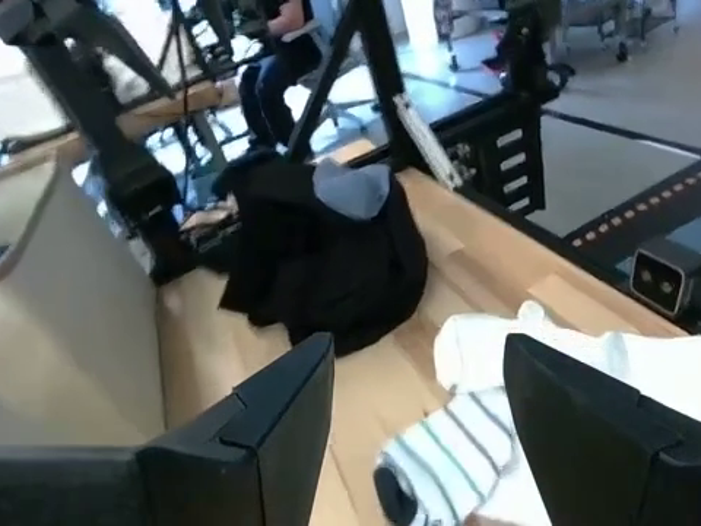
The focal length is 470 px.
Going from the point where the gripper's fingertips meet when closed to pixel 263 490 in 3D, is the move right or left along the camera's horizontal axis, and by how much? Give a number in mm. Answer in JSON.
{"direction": "left", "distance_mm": 27}

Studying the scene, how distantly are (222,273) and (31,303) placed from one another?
0.31 meters

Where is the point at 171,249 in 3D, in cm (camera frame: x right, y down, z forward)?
(-23.7, -1.8, 64.2)

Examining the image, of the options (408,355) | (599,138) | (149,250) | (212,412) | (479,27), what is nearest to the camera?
(212,412)

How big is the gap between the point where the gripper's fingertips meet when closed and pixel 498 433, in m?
0.23

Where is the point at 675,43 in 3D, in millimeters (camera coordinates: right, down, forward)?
(1995, -1350, 2779)

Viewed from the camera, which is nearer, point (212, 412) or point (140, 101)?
point (212, 412)

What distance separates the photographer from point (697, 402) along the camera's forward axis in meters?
0.28

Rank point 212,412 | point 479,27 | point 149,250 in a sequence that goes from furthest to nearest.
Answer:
point 479,27
point 149,250
point 212,412

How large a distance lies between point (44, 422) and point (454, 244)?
1.306 ft

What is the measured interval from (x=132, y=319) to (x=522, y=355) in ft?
1.54

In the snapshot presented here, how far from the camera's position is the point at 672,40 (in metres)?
2.81

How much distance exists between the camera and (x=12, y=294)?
0.30 metres

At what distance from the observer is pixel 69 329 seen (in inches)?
13.65

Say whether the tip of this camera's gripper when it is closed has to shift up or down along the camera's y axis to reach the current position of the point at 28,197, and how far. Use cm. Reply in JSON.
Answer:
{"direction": "up", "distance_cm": 9.0}

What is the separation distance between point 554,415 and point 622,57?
3.44 meters

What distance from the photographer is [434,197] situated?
612 millimetres

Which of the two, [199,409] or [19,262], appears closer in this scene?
[19,262]

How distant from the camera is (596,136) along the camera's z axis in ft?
7.15

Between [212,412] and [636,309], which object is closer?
[212,412]

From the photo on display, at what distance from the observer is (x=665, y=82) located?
2.40m

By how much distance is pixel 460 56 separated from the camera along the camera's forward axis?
3.52 m

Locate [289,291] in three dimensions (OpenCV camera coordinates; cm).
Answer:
(-5.6, 2.7, 44.7)

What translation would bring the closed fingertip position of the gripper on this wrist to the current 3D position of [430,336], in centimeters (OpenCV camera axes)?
(5.6, 4.6, 31.0)

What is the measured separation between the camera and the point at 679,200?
1.62 meters

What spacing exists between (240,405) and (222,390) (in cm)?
40.6

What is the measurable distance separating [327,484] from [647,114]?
8.262 feet
